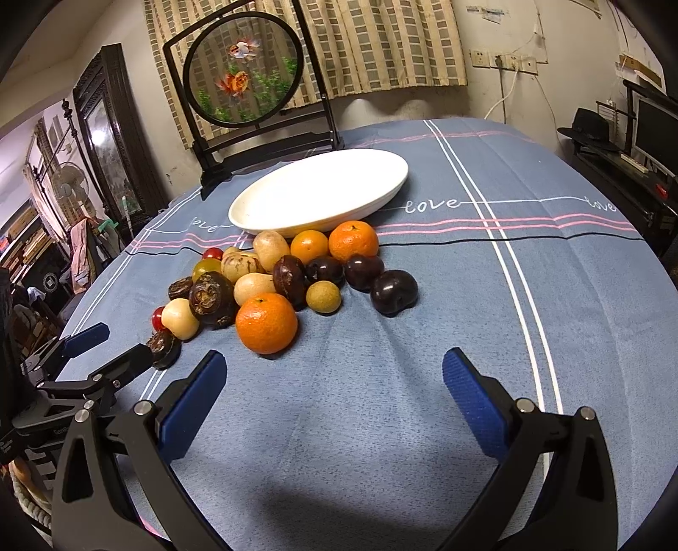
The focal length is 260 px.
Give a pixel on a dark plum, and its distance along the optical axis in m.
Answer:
(393,290), 0.178 m

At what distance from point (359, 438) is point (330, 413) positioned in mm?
24

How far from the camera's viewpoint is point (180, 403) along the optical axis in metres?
0.067

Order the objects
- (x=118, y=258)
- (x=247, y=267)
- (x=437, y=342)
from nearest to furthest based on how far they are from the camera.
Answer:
(x=437, y=342), (x=247, y=267), (x=118, y=258)

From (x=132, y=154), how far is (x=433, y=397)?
181.2 centimetres

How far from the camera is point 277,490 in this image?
0.344ft

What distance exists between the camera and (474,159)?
1.109 ft

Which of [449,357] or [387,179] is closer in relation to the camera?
[449,357]

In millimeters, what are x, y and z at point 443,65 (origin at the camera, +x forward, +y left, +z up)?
(694, -415, 820)

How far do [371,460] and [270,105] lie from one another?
24.74 inches

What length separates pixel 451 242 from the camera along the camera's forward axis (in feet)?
0.732

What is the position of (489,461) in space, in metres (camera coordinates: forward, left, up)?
(0.089, -0.077, -0.093)

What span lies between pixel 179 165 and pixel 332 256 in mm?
1625

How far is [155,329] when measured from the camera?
0.219 m

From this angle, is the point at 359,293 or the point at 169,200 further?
the point at 169,200

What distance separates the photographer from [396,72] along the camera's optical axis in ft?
2.627

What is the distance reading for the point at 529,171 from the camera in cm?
28.1

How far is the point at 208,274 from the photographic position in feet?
0.706

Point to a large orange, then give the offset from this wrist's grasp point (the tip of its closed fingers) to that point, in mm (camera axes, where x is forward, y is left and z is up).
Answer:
(266, 323), offset (40, 48, 5)
